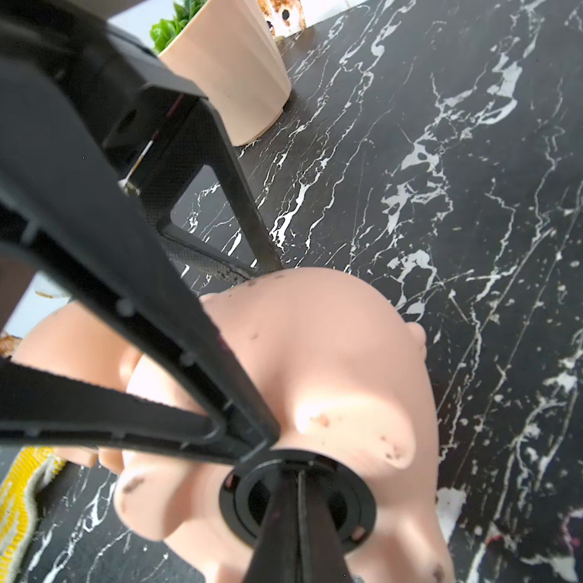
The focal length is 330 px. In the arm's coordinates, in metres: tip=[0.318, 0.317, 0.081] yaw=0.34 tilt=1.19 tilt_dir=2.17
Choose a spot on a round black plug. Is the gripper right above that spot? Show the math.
Round black plug: at (239, 497)
Where the gripper would land: (303, 481)
Offset right in the image ≈ -0.013 m
Offset up in the image ≈ -0.005 m
Image right, in the arm's axes = (cos(yaw), sin(yaw)) = (cos(0.34), sin(0.34)) = (0.943, 0.333)
Image up, in the arm's axes = (-sin(yaw), cos(yaw)) = (-0.333, 0.943)
Move = offset right × image right + offset up × image up = -0.013 × (0.943, 0.333) + (-0.005) × (-0.333, 0.943) = (-0.011, -0.009) m
Goal = tip + move = (0.318, 0.317) + (-0.011, -0.009) = (0.307, 0.308) m
Length of the move = √((-0.011)² + (-0.009)²) = 0.014 m
Lined up (within 0.02 m)? 0.014 < 0.02, so yes
